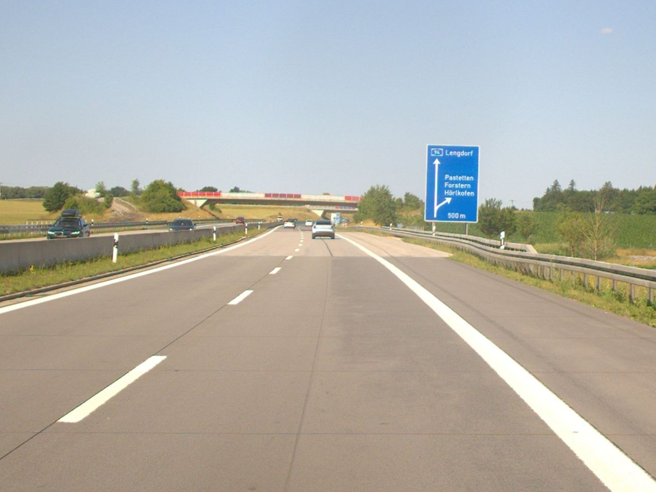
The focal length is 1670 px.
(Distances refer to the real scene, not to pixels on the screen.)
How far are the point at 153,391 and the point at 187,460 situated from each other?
4186 millimetres

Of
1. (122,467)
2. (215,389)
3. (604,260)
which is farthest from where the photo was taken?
(604,260)

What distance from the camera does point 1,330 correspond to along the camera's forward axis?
22.4 m

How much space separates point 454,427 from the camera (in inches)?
482

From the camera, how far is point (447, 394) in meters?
14.6

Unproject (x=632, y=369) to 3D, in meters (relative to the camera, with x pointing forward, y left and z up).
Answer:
(17.06, -3.13, -1.26)

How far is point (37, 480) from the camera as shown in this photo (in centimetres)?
974

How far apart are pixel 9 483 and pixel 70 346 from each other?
9925mm

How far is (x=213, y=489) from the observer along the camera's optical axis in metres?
9.46

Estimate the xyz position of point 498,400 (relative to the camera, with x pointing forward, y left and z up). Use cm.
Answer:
(1410, -144, -130)

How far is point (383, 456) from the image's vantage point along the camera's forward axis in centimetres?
1070

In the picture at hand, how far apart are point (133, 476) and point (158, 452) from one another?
3.37ft

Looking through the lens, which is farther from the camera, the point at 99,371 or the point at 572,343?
the point at 572,343

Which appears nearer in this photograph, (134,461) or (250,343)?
(134,461)

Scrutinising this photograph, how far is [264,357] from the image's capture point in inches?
722

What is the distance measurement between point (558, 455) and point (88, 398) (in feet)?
16.0

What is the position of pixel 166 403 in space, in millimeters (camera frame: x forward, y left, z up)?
(13791, 1334, -1292)

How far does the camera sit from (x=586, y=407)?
1363 centimetres

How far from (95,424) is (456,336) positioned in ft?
33.1

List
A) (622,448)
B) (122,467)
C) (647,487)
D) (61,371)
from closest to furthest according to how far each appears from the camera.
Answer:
(647,487), (122,467), (622,448), (61,371)

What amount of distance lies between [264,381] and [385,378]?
1.25 meters

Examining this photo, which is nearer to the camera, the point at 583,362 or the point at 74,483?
the point at 74,483

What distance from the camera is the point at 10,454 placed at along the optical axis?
1073 cm
